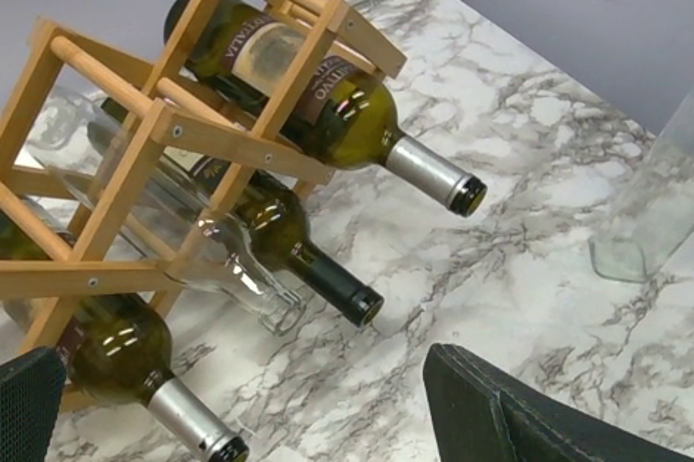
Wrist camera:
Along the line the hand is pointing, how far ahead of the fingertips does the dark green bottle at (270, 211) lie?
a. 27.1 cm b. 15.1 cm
a.
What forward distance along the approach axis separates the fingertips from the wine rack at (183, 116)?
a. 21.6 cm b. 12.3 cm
a.
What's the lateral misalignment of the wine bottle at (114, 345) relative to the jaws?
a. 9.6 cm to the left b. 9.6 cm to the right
a.
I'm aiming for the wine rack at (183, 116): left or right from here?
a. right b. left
b.
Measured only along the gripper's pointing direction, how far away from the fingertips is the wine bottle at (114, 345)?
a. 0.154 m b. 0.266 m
a.
